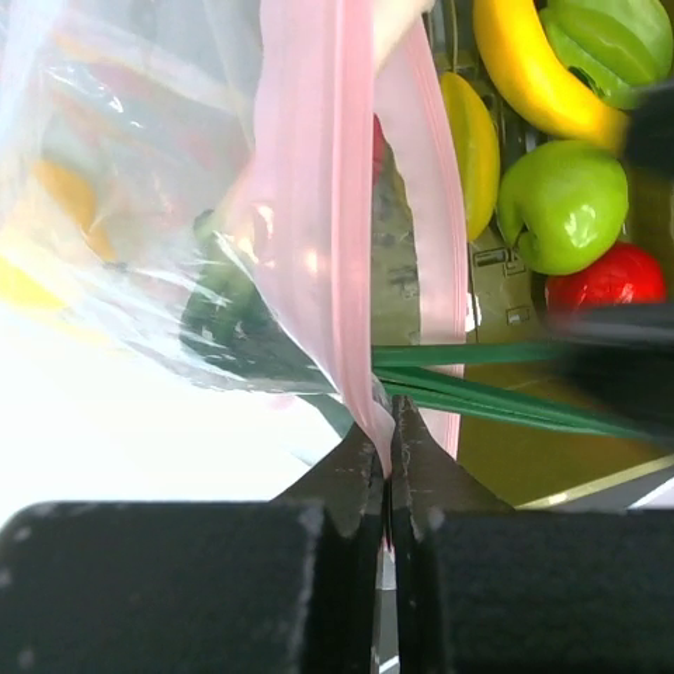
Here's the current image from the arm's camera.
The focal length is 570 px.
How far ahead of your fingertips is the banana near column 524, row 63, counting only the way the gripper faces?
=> 22.8 cm along the approach axis.
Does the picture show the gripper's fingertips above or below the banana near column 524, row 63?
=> The gripper's fingertips appear below the banana near column 524, row 63 in the picture.
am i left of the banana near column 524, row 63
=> yes
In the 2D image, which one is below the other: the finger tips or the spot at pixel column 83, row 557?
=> The spot at pixel column 83, row 557 appears below the finger tips in the 2D image.
